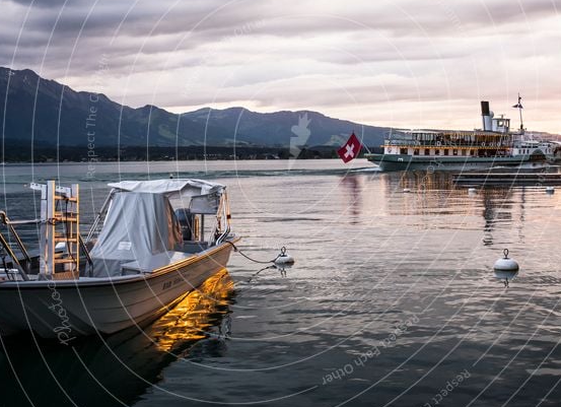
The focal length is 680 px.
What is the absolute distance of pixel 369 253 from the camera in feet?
118

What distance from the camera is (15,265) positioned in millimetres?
19115

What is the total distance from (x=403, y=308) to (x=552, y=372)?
7.43 meters

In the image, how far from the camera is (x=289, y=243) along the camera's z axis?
40946 millimetres

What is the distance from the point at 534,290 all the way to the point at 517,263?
196 inches

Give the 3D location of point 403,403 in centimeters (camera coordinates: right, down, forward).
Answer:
(257, 418, 1446)

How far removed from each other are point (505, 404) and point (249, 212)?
50383 millimetres

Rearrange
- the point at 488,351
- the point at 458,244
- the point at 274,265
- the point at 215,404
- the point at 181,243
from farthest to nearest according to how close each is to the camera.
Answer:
the point at 458,244 > the point at 274,265 > the point at 181,243 > the point at 488,351 > the point at 215,404

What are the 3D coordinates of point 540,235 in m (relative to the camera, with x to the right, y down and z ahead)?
(15.71, 1.97, 41.06)

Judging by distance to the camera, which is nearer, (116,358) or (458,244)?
(116,358)

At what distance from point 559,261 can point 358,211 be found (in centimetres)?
3223

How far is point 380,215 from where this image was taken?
58.7 m

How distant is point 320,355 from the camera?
17.8 meters

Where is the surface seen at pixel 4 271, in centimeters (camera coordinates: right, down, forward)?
(-783, 192, 1974)

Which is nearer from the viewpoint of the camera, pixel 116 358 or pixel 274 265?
pixel 116 358

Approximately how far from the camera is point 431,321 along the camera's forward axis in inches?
822

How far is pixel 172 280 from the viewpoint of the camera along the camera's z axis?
22909 millimetres

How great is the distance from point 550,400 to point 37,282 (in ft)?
40.0

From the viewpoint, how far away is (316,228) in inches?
1919

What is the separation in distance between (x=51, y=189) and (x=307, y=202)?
58.1 meters

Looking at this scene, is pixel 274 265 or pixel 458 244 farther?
pixel 458 244

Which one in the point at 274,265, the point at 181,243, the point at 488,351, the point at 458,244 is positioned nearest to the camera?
the point at 488,351

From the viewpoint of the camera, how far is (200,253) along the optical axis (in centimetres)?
2587
